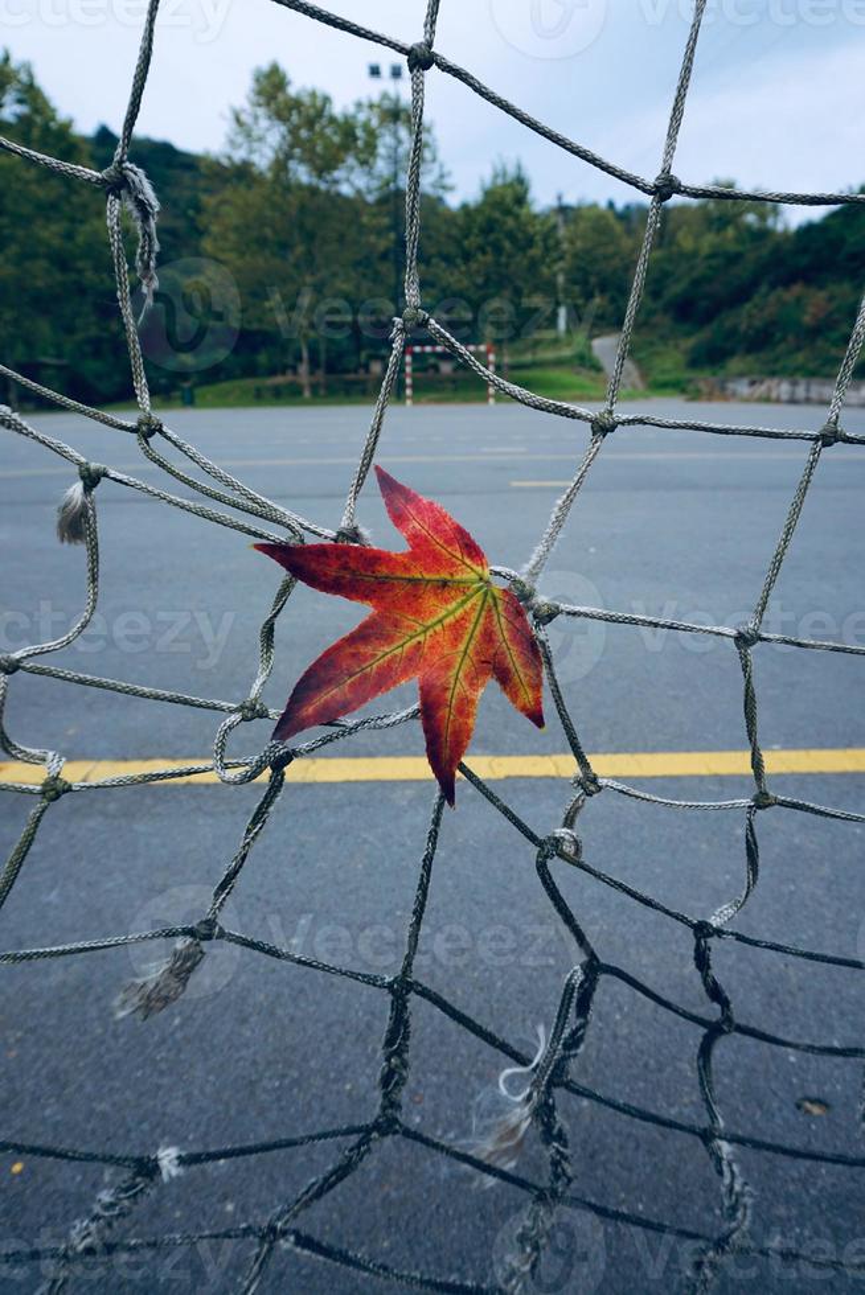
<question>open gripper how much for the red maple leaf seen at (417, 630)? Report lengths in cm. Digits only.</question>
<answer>10.6</answer>
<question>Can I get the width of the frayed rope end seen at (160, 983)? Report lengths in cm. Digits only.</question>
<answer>1.7</answer>
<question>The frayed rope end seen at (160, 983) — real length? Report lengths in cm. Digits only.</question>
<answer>4.8</answer>
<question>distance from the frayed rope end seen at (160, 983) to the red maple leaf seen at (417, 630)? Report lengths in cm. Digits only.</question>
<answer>19.3</answer>
